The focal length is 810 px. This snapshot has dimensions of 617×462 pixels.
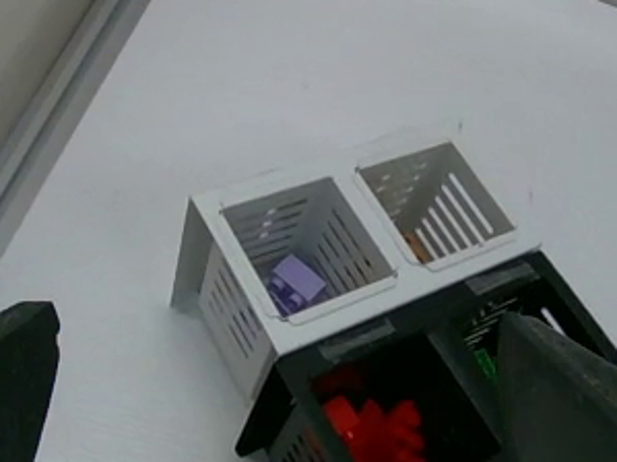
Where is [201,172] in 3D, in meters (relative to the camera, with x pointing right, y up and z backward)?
(-0.083, 0.045, -0.629)

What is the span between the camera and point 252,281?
1.413 ft

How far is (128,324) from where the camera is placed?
54.2 cm

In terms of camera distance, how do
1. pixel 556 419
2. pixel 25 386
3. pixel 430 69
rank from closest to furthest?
pixel 556 419 < pixel 25 386 < pixel 430 69

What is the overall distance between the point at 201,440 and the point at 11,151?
0.276 meters

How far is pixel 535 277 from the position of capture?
476mm

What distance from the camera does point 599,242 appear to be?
0.684 meters

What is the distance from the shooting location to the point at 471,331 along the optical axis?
19.19 inches

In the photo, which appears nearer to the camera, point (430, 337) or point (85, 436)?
point (430, 337)

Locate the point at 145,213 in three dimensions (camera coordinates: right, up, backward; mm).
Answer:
(-119, 13, -594)

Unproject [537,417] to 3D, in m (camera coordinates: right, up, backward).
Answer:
(0.035, -0.028, -0.122)

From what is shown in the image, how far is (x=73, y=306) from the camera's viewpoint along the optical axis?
540 millimetres

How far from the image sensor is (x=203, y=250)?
49.0cm

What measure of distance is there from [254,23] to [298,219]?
296mm

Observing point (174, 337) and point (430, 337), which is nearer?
point (430, 337)

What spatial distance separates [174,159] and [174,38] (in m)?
0.135

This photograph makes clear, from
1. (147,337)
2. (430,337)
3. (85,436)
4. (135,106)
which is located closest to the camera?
(430,337)

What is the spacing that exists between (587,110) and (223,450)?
1.604 feet

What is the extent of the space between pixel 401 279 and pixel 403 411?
78 mm

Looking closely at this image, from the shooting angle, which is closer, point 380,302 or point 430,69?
point 380,302

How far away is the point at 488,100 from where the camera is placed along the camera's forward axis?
2.467ft

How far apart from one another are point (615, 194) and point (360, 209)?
348mm

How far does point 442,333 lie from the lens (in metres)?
0.440
